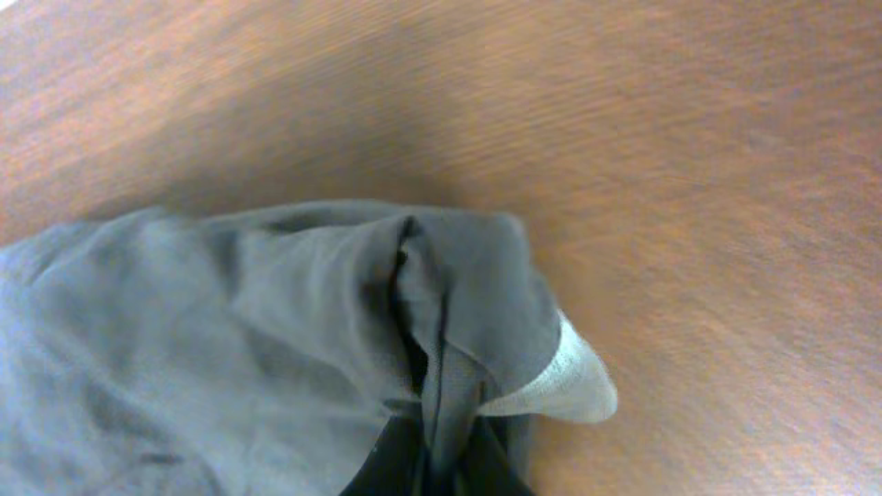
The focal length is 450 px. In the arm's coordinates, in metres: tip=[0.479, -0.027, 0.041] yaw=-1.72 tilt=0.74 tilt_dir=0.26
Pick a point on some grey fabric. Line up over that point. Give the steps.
Grey fabric: pixel (132, 336)
Where the gripper would land: (494, 391)
Offset right in the picture: about -0.151 m
Offset up in the picture: about 0.018 m
Picture right, in the arm's axes = (cos(yaw), sin(yaw)) = (cos(-1.72), sin(-1.72)) = (-0.149, -0.989)
Picture up, in the arm's axes = (-sin(yaw), cos(yaw)) = (0.989, -0.149)
Move = offset right * picture right + offset up * picture up = -0.151 * (-0.149, -0.989) + 0.018 * (0.989, -0.149) = (0.040, 0.147) m
Goal = tip + move = (0.479, -0.027) + (0.040, 0.147) = (0.519, 0.120) m
Length of the move = sqrt(0.040^2 + 0.147^2) = 0.152 m
Already lined up (within 0.02 m)? 0.152 >= 0.02, so no
